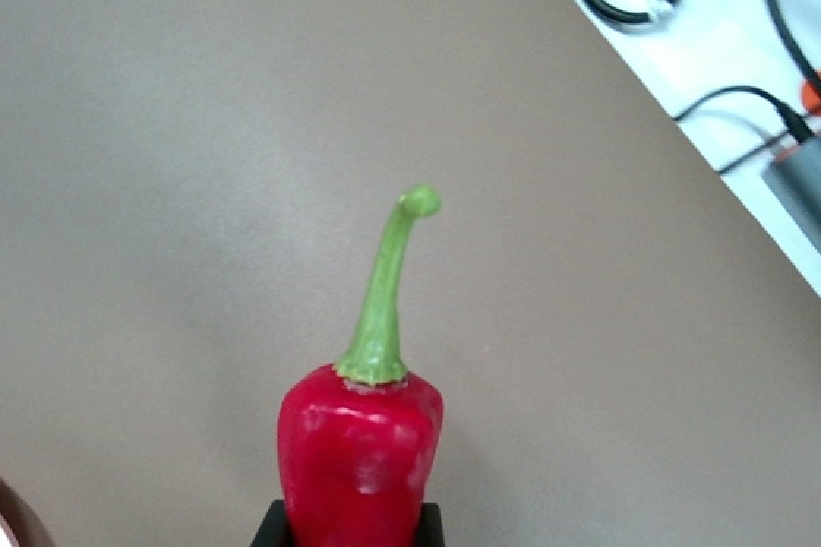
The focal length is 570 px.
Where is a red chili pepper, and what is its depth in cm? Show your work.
Position in the image: (360, 420)
Endpoints: (278, 436), (436, 436)
Size in pixels = 436 - 278 = 158 px
Real size ≈ 3.9 cm
Distance from the camera = focal length · real size / size in pixels = 570 · 3.9 / 158 = 14.1 cm
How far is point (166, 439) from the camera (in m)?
0.310
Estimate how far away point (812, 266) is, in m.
0.322
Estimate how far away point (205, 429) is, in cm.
31.0
